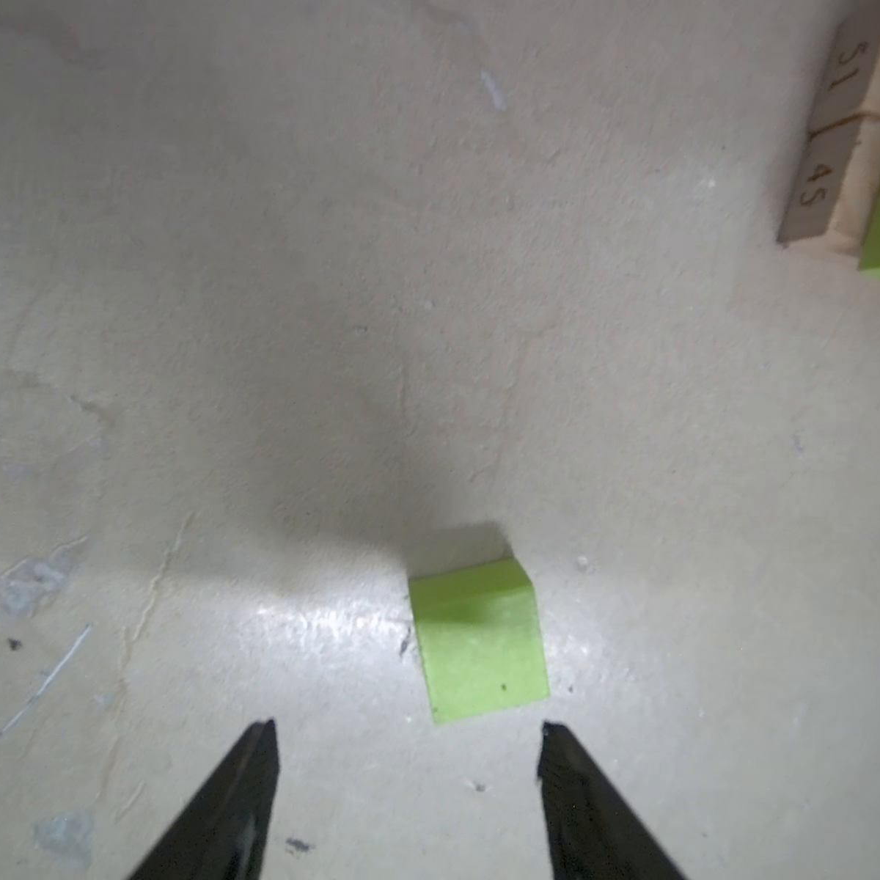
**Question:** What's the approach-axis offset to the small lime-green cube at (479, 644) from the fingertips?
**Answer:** Roughly 24 millimetres.

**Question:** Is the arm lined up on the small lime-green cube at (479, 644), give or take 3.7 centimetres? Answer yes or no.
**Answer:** Yes.

